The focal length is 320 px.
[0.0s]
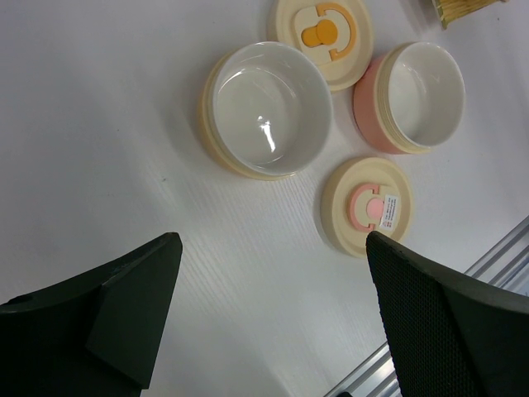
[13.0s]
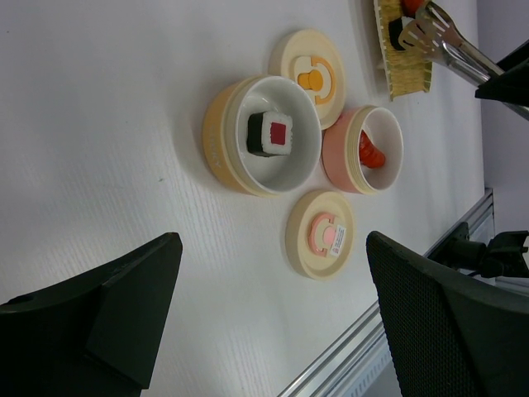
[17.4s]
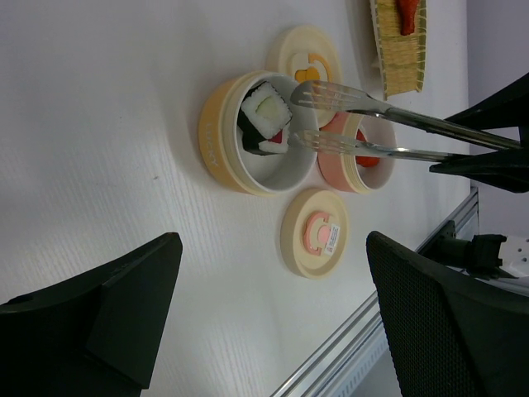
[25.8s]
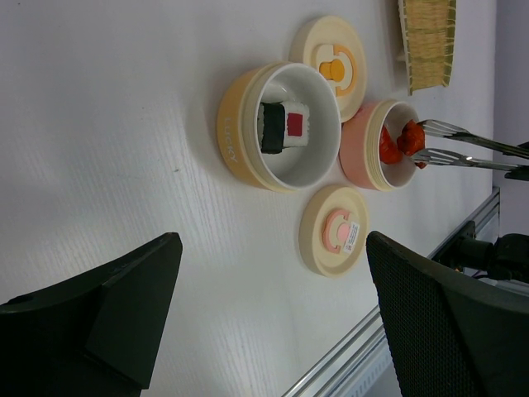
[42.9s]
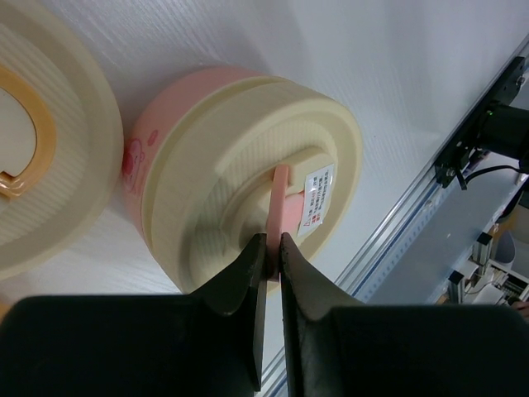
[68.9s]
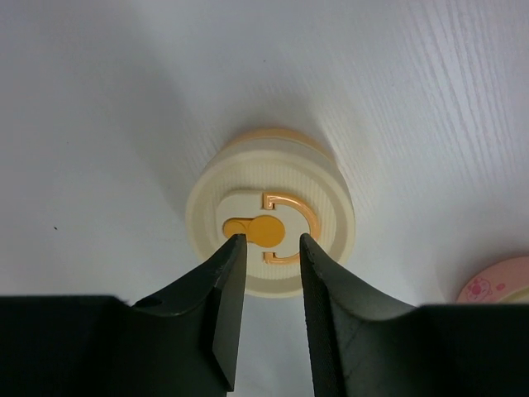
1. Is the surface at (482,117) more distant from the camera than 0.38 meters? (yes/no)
no
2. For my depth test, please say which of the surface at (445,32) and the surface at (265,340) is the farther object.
the surface at (265,340)
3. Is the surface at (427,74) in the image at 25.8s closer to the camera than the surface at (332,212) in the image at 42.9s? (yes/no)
no
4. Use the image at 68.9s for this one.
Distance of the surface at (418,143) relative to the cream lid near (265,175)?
0.130 meters
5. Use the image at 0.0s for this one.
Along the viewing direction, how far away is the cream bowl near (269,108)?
0.309 meters
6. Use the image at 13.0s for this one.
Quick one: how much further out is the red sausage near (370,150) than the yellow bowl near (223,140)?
0.139 meters
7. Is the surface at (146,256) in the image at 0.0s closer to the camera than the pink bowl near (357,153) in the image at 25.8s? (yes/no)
yes
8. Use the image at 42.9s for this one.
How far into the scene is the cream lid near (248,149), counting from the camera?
0.123 meters
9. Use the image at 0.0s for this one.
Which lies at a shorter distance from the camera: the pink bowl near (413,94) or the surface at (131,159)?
the surface at (131,159)
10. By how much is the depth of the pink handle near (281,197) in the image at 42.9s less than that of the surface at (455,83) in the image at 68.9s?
0.095 meters
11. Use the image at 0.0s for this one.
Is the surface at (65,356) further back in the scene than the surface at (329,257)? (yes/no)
no
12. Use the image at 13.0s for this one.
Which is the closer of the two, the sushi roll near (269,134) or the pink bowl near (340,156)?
the sushi roll
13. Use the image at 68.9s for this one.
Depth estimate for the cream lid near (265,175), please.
0.204 meters
